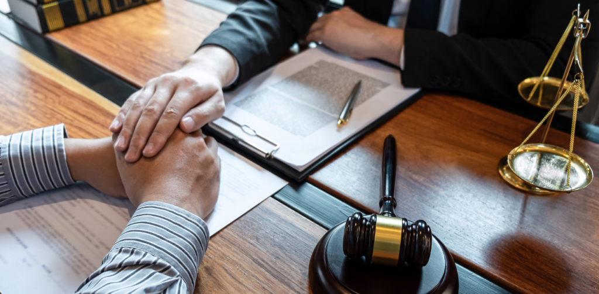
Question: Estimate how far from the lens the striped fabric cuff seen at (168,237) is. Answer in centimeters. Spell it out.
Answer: Fifty centimetres.

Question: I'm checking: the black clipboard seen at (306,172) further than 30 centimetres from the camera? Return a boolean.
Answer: True

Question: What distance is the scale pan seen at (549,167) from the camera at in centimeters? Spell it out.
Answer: Fifty-seven centimetres.

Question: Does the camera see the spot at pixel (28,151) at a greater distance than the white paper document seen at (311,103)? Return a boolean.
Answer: False

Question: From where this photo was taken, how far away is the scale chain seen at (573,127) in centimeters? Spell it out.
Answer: Fifty-five centimetres.

